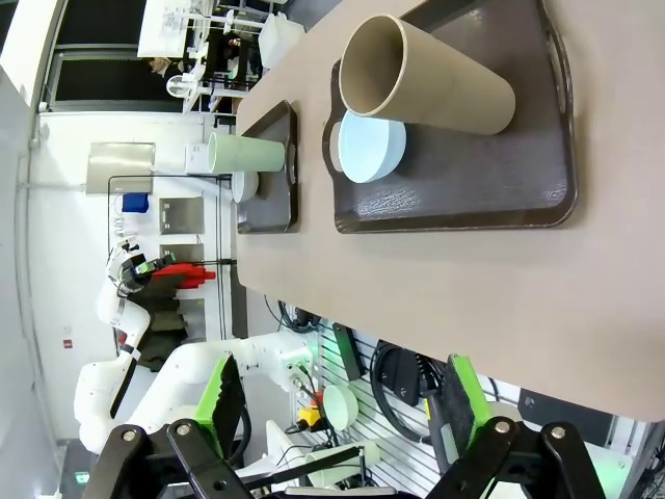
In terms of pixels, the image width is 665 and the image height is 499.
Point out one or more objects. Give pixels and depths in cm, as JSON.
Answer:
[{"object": "tan cup", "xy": [426, 76], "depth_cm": 24.8}]

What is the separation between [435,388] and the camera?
2.006 ft

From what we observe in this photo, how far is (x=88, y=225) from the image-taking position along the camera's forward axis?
3489 mm

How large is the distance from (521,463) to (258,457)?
4.70m

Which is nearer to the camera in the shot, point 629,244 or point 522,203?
point 629,244

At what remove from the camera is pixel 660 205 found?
21.6 centimetres

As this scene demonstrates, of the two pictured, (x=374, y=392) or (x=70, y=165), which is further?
(x=70, y=165)

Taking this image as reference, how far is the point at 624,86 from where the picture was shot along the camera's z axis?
225 millimetres

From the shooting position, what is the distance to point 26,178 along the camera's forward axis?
3023 mm

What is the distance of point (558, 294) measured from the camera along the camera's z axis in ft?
1.01

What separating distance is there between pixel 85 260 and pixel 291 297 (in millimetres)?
3758

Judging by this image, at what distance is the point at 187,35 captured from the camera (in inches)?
111.99

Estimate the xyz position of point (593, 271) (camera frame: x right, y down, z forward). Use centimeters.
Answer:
(22.2, 1.2, 27.4)

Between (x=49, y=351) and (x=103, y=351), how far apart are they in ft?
2.23

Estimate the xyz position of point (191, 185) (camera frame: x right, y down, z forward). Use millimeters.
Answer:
(-1660, -830, 4032)

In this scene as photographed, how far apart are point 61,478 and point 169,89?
4.31m

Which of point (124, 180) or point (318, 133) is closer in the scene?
point (318, 133)

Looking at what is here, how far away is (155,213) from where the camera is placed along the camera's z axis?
12.645 ft
